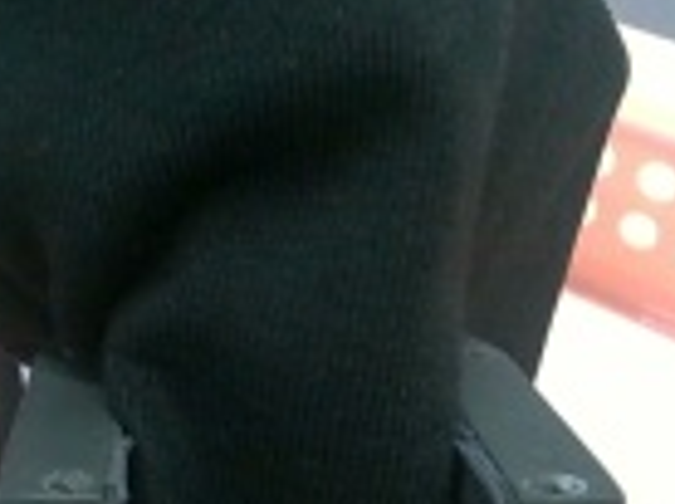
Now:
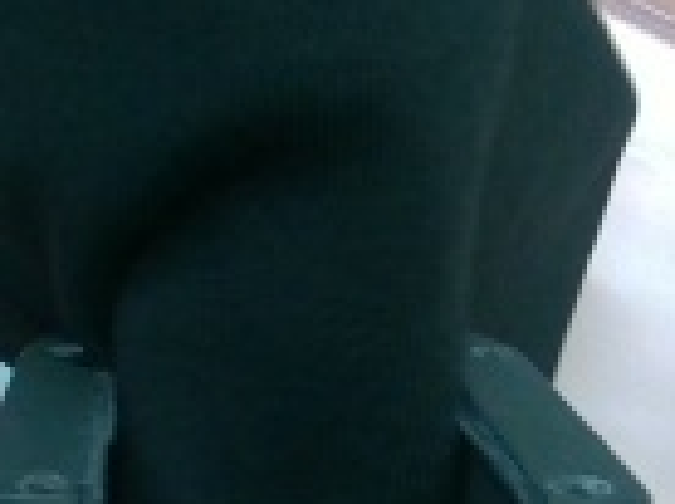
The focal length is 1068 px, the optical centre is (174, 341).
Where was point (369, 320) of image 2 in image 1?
moved
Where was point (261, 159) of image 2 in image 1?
moved
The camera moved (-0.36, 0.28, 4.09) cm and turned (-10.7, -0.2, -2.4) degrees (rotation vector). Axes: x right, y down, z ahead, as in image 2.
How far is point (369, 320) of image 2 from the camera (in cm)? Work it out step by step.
Match in image 1: it moved, so can't triangulate
Estimated depth ≈ 7.9 cm
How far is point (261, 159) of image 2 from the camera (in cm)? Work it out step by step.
Match in image 1: it moved, so can't triangulate
Estimated depth ≈ 8.1 cm
